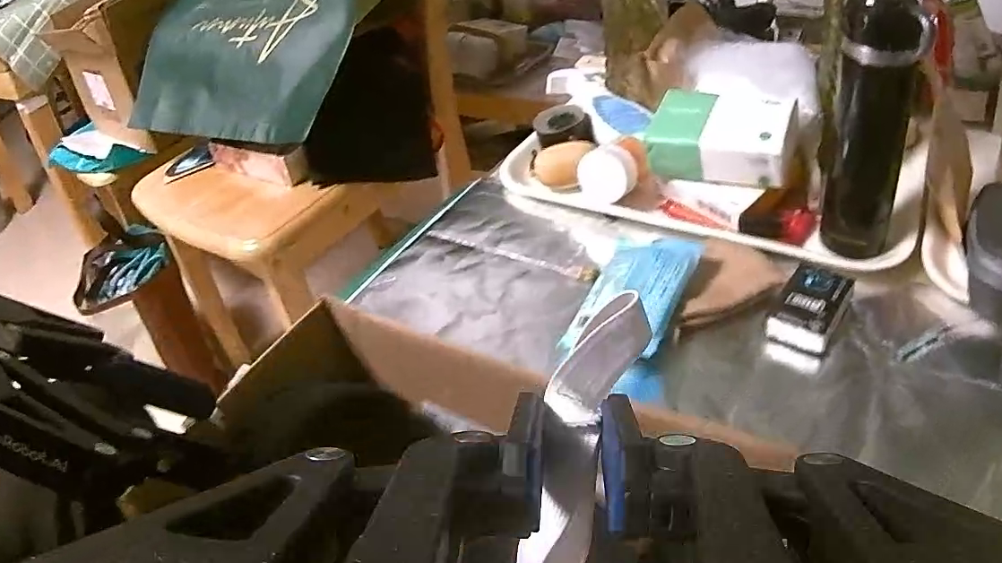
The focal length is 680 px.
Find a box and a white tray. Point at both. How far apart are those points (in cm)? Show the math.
Box: pixel (698, 134), depth ≈ 59.9 cm
White tray: pixel (634, 207), depth ≈ 65.6 cm
Difference across the image ≈ 8.3 cm
Depth difference = 65.6 − 59.9 = 5.7 cm
Straight-line distance = √(difference across the image² + depth difference²) = √(8.3² + 5.7²) = 10.1 cm
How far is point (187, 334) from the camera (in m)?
1.057
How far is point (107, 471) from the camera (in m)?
0.160
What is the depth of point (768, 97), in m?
0.635
